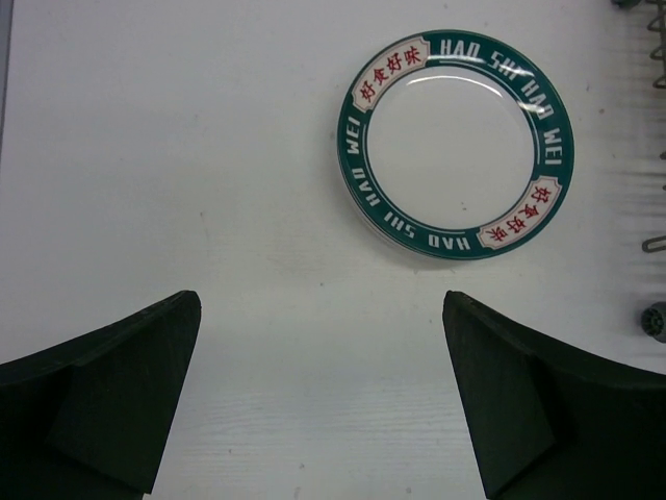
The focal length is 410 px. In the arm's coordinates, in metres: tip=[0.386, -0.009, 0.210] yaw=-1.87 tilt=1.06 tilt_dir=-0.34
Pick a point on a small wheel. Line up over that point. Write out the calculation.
Small wheel: pixel (648, 317)
Where the gripper would land: (316, 316)
Gap right in the image ≈ 0.293 m
Gap up in the image ≈ -0.005 m
Image right, in the arm's axes = (cos(yaw), sin(yaw)) = (cos(-1.87), sin(-1.87)) = (-0.295, -0.956)
Image up, in the arm's axes = (-sin(yaw), cos(yaw)) = (0.956, -0.295)
Move = gap right * image right + gap up * image up = 0.293 * (-0.295, -0.956) + (-0.005) * (0.956, -0.295) = (-0.091, -0.279) m
New position = tip + move = (0.386, -0.009) + (-0.091, -0.279) = (0.295, -0.288) m
Length of the move = sqrt((-0.091)^2 + (-0.279)^2) = 0.293 m
Lined up already (within 0.02 m)? 0.293 >= 0.02, so no
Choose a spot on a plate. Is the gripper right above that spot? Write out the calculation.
Plate: pixel (456, 138)
Where the gripper would land: (316, 316)
Gap right in the image ≈ 0.127 m
Gap up in the image ≈ 0.158 m
Image right, in the arm's axes = (cos(yaw), sin(yaw)) = (cos(-1.87), sin(-1.87)) = (-0.295, -0.956)
Image up, in the arm's axes = (-sin(yaw), cos(yaw)) = (0.956, -0.295)
Move = gap right * image right + gap up * image up = 0.127 * (-0.295, -0.956) + 0.158 * (0.956, -0.295) = (0.114, -0.168) m
New position = tip + move = (0.386, -0.009) + (0.114, -0.168) = (0.500, -0.177) m
Length of the move = sqrt(0.114^2 + (-0.168)^2) = 0.203 m
Lined up (within 0.02 m)? 0.203 >= 0.02, so no
